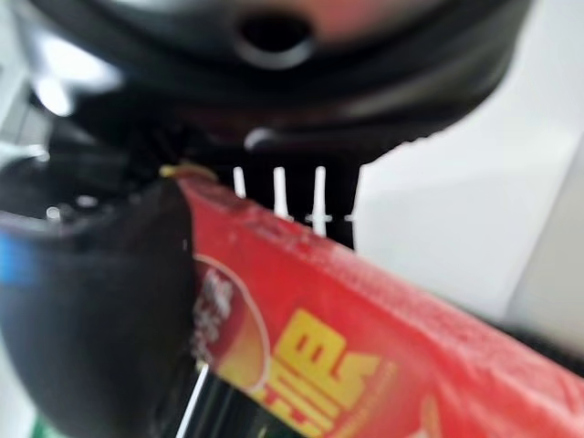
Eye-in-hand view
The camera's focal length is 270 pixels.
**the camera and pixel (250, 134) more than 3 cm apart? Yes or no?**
yes

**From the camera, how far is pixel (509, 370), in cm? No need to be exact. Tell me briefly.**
Maybe 6 cm.

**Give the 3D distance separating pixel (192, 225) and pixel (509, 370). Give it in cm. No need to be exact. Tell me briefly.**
Close to 9 cm.

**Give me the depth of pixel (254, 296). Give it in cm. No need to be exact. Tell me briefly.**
7 cm, roughly.

